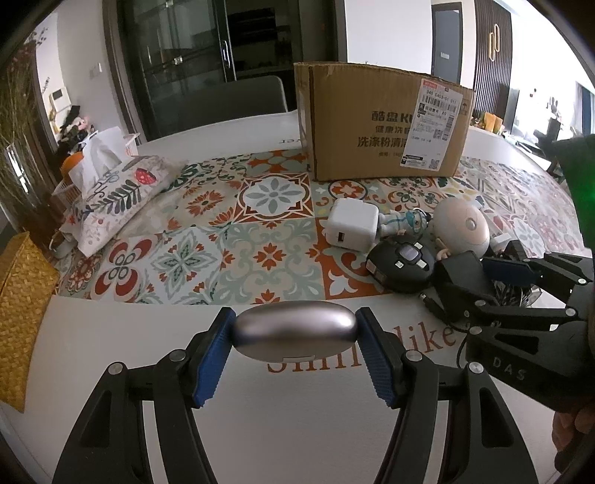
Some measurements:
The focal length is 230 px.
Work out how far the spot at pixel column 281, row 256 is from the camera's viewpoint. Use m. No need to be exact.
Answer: ~0.21 metres
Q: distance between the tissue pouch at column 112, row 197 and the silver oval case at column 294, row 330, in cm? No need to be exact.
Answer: ~31 centimetres
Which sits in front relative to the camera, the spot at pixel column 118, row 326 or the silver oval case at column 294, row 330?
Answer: the silver oval case at column 294, row 330
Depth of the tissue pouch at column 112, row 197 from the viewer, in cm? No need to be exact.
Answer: ~24 centimetres
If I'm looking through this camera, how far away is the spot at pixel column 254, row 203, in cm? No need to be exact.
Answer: ~27 centimetres
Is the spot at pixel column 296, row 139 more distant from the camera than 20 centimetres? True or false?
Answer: true
